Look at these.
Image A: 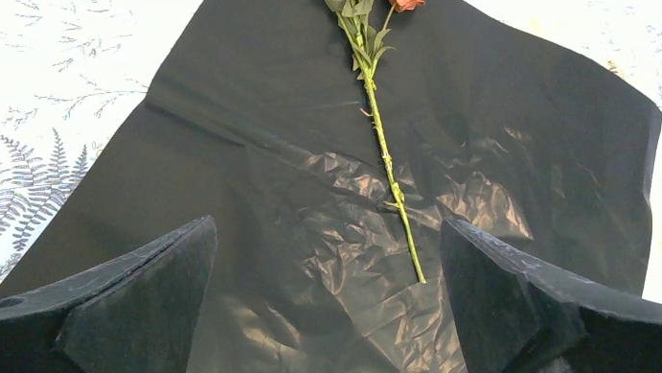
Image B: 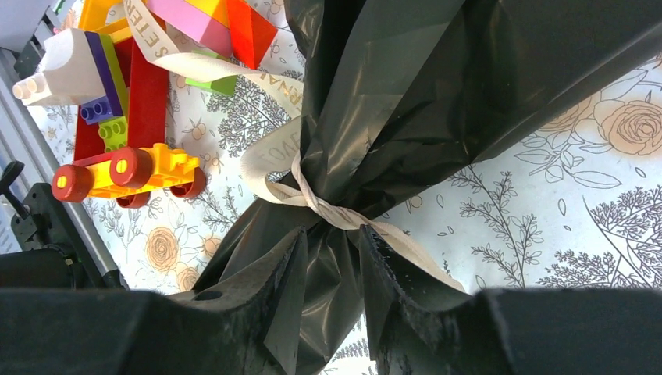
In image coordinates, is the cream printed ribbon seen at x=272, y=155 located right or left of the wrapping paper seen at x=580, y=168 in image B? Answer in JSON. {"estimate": "left"}
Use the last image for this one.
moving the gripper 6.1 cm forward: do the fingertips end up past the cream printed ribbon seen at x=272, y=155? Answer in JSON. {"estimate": true}
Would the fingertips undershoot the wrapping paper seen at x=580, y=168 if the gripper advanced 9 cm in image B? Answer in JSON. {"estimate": false}
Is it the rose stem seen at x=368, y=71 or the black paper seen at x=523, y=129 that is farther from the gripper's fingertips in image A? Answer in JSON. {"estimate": "black paper"}
